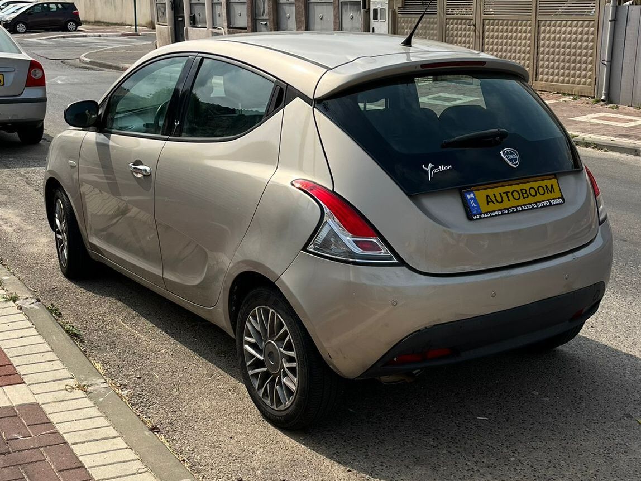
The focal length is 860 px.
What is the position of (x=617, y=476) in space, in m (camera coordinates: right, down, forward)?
(1.19, 0.95, 3.44)

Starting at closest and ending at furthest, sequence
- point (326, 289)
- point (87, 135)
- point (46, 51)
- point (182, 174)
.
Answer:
point (326, 289)
point (182, 174)
point (87, 135)
point (46, 51)

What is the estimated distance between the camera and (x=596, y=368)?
443 centimetres

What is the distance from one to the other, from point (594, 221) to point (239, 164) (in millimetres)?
1670

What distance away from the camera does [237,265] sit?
3887 millimetres

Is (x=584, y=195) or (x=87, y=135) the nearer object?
(x=584, y=195)

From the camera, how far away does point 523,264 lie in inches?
143

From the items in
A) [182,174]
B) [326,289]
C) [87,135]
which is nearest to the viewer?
[326,289]

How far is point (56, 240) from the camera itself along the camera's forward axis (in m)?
6.23

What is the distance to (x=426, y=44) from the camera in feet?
14.3

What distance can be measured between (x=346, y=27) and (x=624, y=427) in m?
19.0

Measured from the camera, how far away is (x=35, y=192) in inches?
356

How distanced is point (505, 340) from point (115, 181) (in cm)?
253

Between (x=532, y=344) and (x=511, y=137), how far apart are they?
919 millimetres

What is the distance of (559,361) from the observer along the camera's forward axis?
178 inches

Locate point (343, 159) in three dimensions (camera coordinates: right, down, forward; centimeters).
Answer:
(9, -33, 352)

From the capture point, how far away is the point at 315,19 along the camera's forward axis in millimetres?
23047

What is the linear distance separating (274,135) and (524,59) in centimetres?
1407

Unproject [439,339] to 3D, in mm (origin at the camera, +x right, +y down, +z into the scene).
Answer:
(475, 397, 3424)

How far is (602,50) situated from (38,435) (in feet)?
45.2

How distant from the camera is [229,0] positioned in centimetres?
2709

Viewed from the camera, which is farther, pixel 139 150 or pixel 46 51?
pixel 46 51

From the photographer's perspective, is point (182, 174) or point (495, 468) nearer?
point (495, 468)
